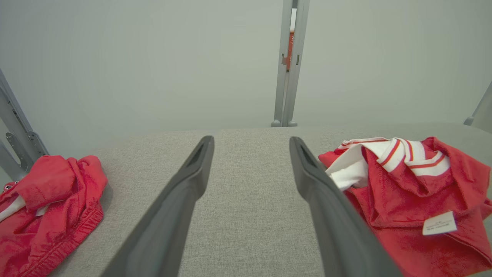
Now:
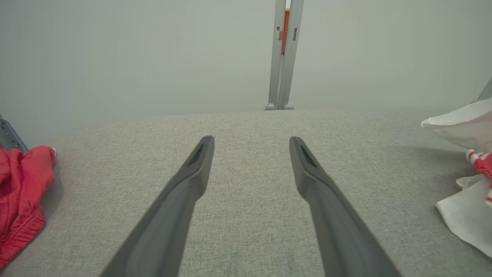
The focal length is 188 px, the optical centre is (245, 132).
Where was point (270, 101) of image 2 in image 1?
[275, 118]
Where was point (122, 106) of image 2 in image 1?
[142, 122]
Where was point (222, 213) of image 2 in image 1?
[242, 209]
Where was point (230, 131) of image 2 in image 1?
[244, 145]
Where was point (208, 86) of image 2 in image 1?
[220, 104]
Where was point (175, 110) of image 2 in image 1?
[189, 126]
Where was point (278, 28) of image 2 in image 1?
[283, 54]
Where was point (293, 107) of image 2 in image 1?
[296, 124]
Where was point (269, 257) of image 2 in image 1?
[280, 240]
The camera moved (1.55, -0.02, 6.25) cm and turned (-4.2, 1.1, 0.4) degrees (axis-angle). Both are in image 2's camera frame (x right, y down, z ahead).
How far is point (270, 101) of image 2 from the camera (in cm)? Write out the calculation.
Match in image 1: (275, 118)
Lens distortion: small
Without the rotation = (275, 118) rotated by (4.2, -1.1, -0.4) degrees = (271, 104)
Shift in y = 104 − 101 = 3 px, too small to triangulate
Estimated depth ≈ 71.1 cm
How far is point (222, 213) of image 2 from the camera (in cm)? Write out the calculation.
Match in image 1: (242, 209)
Lens distortion: small
Without the rotation = (242, 209) rotated by (4.2, -1.1, -0.4) degrees = (239, 193)
Shift in y = 193 − 213 = -20 px
Pixels from centre = 193 − 132 = 61 px
Depth = (focal length × move down − pixels from centre × move ahead) / shift = (188 × (-0.02) − 61 × 6.25) / (-20) = (-3.76 − 381.25) / (-20) = -385.01 / (-20) = 19.3 cm
